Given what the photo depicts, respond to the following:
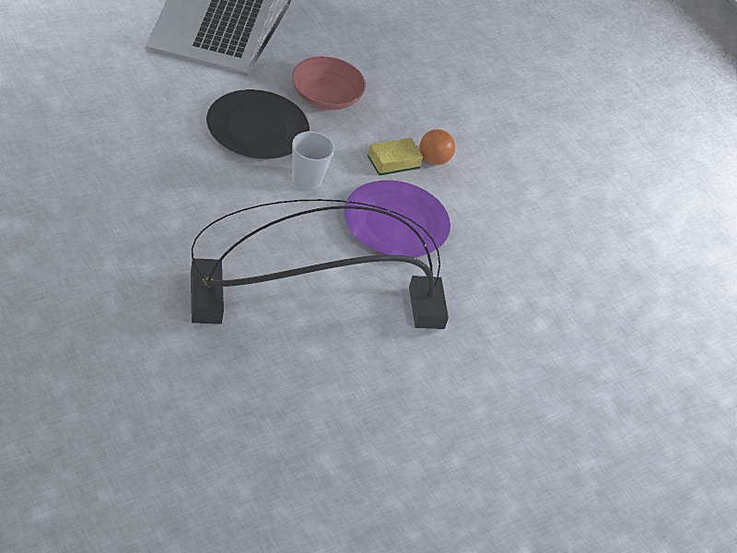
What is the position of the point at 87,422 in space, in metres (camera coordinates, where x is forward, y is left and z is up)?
(2.664, 0.488, -0.253)

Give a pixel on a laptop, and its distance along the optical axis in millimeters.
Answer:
(216, 31), 3441 millimeters

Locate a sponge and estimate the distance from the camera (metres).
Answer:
(394, 156), 3.226 metres

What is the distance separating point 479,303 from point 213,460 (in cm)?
66.5

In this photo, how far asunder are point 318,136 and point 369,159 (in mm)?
158

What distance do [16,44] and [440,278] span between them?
107.8 cm

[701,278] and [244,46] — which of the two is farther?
[244,46]

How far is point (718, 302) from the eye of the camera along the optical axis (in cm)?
314.4

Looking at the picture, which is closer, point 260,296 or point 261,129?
point 260,296

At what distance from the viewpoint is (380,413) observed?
2792 mm

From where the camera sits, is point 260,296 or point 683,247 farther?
point 683,247

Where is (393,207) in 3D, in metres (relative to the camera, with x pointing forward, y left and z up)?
(3.163, -0.052, 0.141)

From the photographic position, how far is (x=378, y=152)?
3224 mm

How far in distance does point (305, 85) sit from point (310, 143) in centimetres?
26.5

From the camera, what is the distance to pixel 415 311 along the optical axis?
2.955 meters

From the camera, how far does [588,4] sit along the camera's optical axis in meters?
3.789

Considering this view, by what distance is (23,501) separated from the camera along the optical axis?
2.533 m

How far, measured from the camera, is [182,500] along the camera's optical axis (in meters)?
2.588

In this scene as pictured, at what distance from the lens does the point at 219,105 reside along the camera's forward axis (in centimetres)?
327.3
